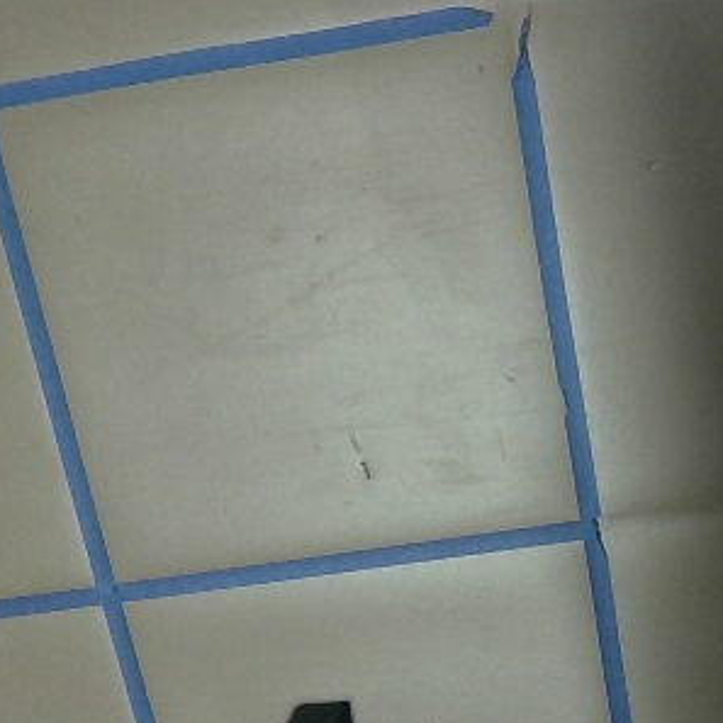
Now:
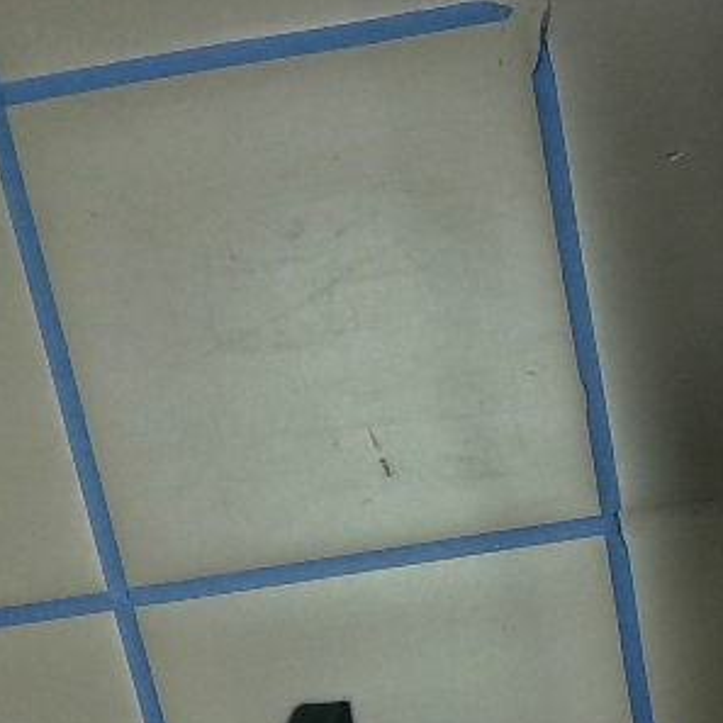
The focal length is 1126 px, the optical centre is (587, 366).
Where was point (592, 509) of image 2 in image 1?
[571, 514]
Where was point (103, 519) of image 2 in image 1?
[91, 516]
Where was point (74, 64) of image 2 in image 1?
[55, 67]
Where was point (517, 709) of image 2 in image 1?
[498, 709]
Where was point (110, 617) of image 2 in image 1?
[98, 611]
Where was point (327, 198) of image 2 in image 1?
[307, 203]
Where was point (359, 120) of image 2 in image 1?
[338, 125]
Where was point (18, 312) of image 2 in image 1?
[4, 313]
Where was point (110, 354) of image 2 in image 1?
[95, 355]
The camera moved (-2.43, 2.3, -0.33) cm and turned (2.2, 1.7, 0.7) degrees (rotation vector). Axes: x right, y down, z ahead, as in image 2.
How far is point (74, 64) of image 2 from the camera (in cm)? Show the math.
In image 1: (55, 67)
Lens distortion: small
Corrected for the turn = (55, 67) rotated by (-2.2, -1.7, -0.7) degrees = (15, 116)
Shift in x = 15 - 74 = -59 px
Pixels from centre = 15 - 587 = -572 px
Depth = (focal length · move right - pixels from centre · move ahead) / shift = (1126 · (-2.43) - (-572) · (-0.33)) / (-59) = (-2736.18 - 188.76) / (-59) = -2924.94 / (-59) = 49.6 cm
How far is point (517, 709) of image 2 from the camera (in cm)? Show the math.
In image 1: (498, 709)
Lens distortion: small
Corrected for the turn = (498, 709) rotated by (-2.2, -1.7, -0.7) degrees = (467, 759)
Shift in x = 467 - 517 = -50 px
Pixels from centre = 467 - 587 = -120 px
Depth = (focal length · move right - pixels from centre · move ahead) / shift = (1126 · (-2.43) - (-120) · (-0.33)) / (-50) = (-2736.18 - 39.6) / (-50) = -2775.78 / (-50) = 55.5 cm
